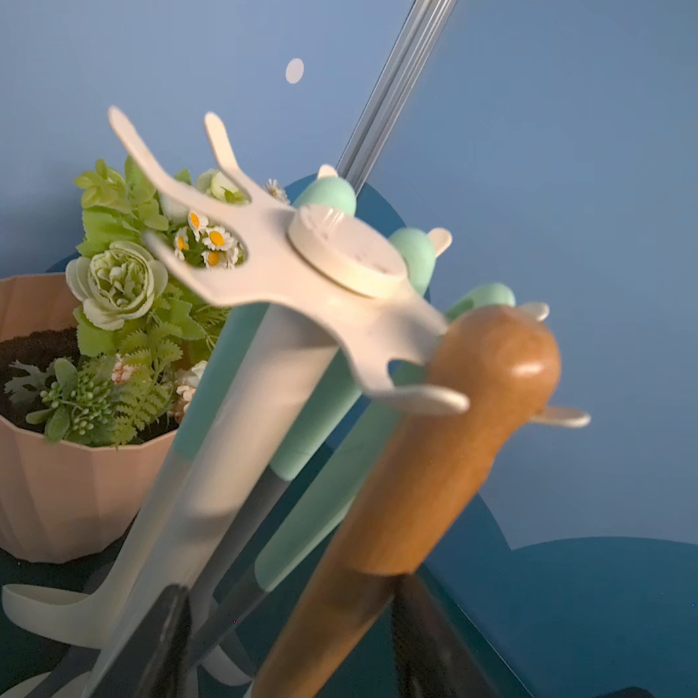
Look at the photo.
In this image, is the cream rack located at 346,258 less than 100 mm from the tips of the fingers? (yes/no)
Yes
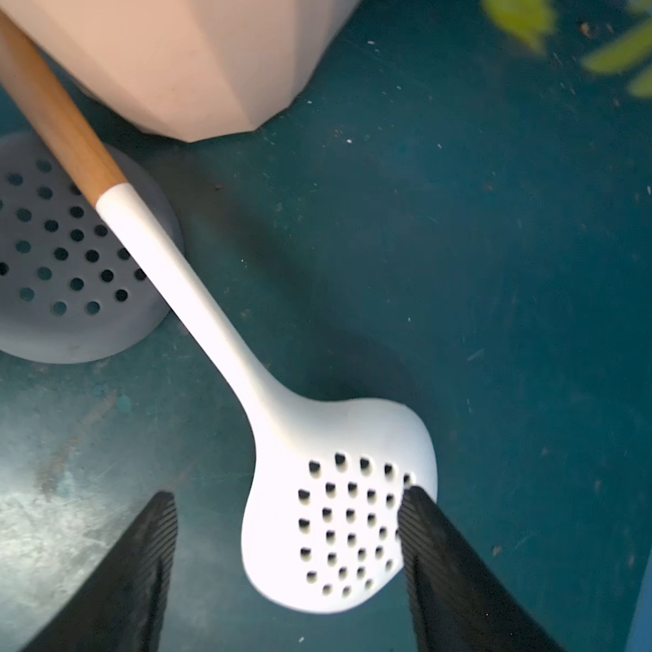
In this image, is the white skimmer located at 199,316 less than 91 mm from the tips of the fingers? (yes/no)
Yes
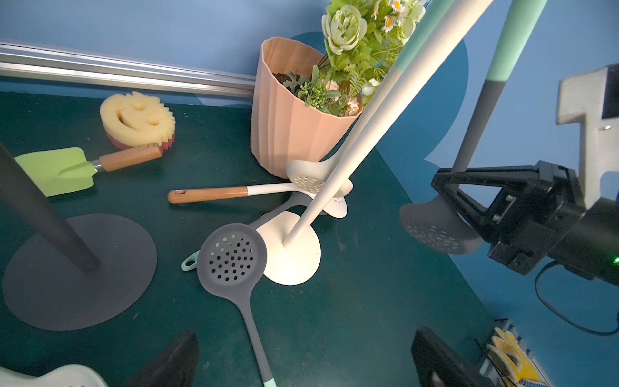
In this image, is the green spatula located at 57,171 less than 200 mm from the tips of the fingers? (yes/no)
No
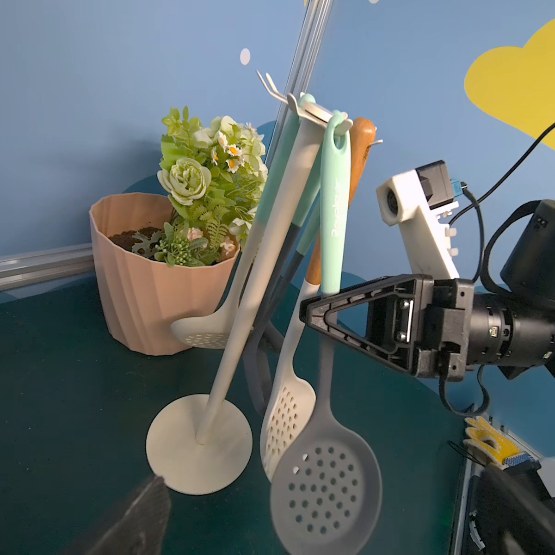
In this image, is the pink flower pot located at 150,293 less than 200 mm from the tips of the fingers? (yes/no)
No
